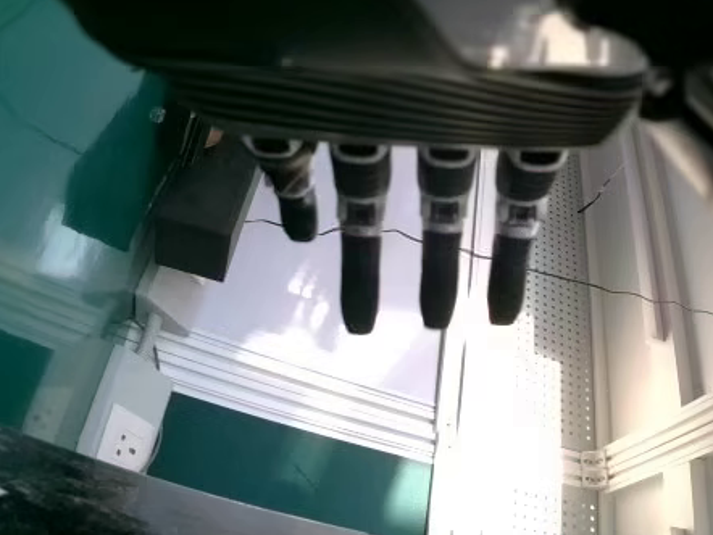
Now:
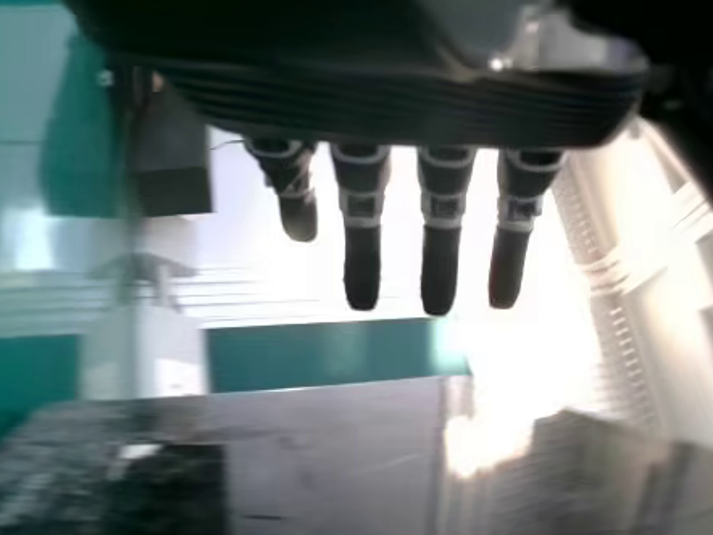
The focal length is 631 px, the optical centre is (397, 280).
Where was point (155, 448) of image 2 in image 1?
[0, 495]
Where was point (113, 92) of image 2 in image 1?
[163, 132]
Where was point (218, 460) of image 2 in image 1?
[45, 531]
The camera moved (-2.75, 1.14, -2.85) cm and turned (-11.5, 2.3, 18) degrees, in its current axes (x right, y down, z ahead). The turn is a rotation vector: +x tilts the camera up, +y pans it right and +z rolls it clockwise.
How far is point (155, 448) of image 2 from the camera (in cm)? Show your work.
Same point in image 1: (0, 495)
Lens distortion: too large to triangulate
Estimated depth ≈ 20.8 cm
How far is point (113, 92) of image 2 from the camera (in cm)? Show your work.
Same point in image 1: (163, 132)
Lens distortion: too large to triangulate
Estimated depth ≈ 55.1 cm
